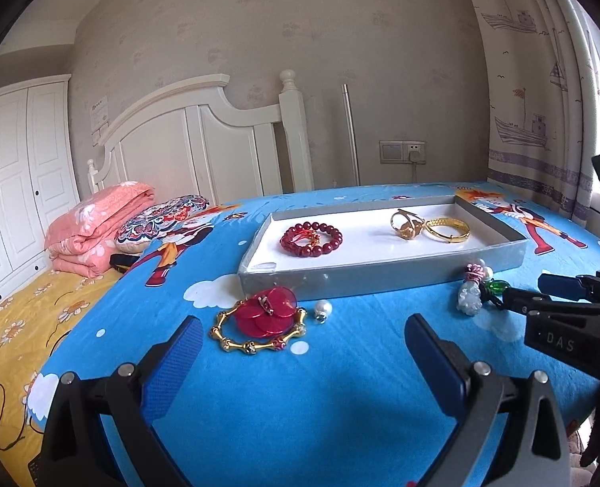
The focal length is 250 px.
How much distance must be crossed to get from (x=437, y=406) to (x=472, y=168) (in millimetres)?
958

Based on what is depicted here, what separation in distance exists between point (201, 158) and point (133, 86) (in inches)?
30.00

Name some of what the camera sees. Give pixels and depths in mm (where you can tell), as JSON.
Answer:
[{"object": "gold bangle", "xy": [448, 229]}, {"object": "white headboard", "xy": [193, 146], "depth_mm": 958}, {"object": "curtain", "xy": [544, 86]}, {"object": "pale jade pendant", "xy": [470, 299], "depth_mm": 153}, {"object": "pearl", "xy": [323, 306], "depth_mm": 181}, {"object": "grey tray", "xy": [384, 276], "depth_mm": 192}]

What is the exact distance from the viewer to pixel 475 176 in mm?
754

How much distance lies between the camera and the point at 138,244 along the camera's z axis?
0.623 meters

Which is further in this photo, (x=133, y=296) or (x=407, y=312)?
(x=133, y=296)

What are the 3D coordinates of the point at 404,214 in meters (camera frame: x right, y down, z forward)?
(0.121, -0.034, 0.264)

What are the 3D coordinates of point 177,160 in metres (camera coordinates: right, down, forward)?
(-0.576, -0.390, 1.007)

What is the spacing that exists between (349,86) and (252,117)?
0.384 meters

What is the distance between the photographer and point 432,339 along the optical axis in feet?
0.265

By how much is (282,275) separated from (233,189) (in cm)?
87.8

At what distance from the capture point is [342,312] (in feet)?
0.613

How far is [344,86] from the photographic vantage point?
2.269 feet

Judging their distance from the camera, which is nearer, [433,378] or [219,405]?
[433,378]

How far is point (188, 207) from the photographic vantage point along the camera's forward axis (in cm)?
72.0

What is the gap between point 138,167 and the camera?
1.083m

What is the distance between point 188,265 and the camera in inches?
12.09

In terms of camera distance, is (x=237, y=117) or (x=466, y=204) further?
(x=237, y=117)
